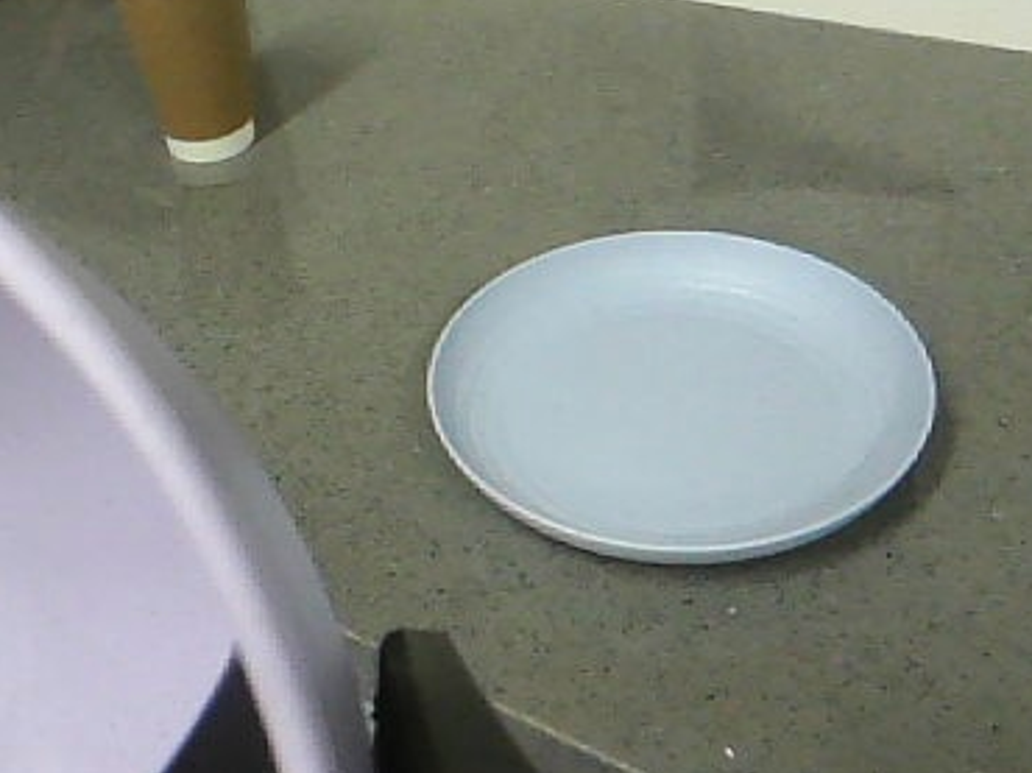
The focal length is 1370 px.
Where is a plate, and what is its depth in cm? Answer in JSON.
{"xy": [670, 397], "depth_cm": 65.3}
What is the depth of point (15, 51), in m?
1.061
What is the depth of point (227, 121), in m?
0.880
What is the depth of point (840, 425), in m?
0.623
